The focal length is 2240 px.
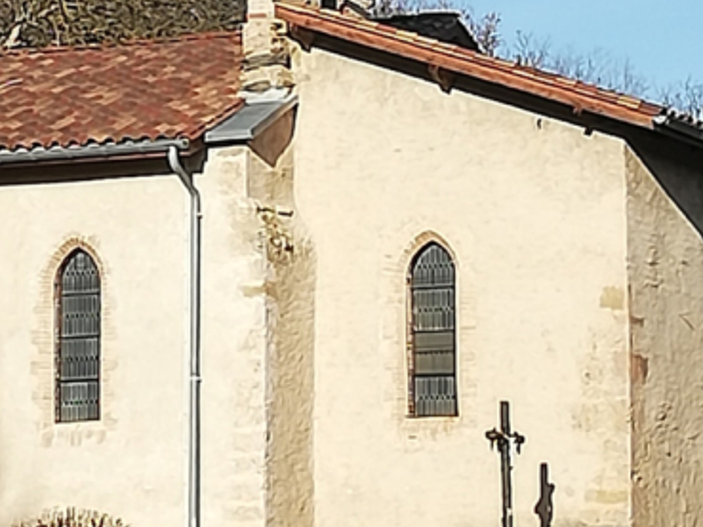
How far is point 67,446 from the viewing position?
2129 cm

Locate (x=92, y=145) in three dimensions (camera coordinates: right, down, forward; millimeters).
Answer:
(-2435, -1109, 20961)

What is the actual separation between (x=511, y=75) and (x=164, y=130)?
3.31 metres

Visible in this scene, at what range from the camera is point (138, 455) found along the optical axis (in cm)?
2103

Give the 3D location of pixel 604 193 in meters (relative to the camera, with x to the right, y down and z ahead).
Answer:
(2.27, -0.63, 20.09)

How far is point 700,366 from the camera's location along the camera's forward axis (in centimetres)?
2098

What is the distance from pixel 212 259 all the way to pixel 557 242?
3.21 m

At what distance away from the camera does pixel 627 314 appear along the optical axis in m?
19.9

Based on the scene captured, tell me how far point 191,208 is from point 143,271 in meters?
0.81

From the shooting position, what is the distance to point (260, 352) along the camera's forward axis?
20590 millimetres

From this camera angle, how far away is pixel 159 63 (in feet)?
77.0

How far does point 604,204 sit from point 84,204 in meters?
5.06

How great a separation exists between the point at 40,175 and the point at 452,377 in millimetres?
4505

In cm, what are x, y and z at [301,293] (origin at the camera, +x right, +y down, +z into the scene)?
(-47, 29, 2121)

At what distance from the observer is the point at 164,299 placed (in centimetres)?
2109

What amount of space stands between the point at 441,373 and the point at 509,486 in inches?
55.8

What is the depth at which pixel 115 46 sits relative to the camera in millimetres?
24444

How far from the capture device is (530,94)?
20.2 metres
